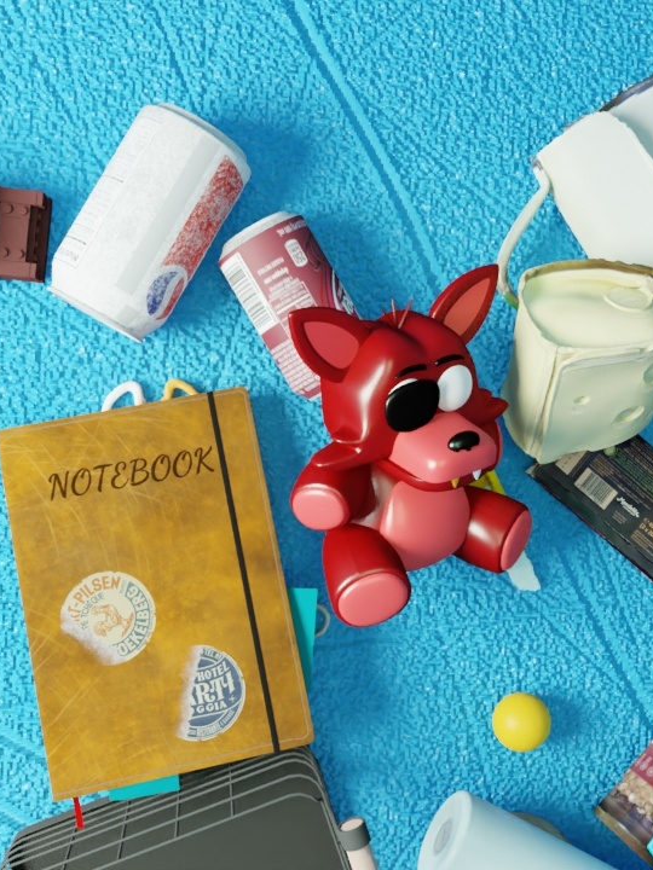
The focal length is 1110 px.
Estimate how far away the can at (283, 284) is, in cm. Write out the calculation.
Edges: (226, 242), (318, 396)
Physical span ≈ 11.7 cm
Span in the image = √((318 − 226)² + (396 − 242)²) = 179 px
Depth = focal length × physical span / span in the image = 1110 × 11.7 / 179 = 72.6 cm
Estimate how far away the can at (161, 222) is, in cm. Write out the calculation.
Edges: (210, 123), (92, 318)
Physical span ≈ 14.4 cm
Span in the image = √((210 − 92)² + (318 − 123)²) = 228 px
Depth = focal length × physical span / span in the image = 1110 × 14.4 / 228 = 70.1 cm
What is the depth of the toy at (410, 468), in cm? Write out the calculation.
Edges: (494, 266), (350, 625)
Physical span ≈ 24.0 cm
Span in the image = √((494 − 350)² + (625 − 266)²) = 387 px
Depth = focal length × physical span / span in the image = 1110 × 24.0 / 387 = 68.8 cm
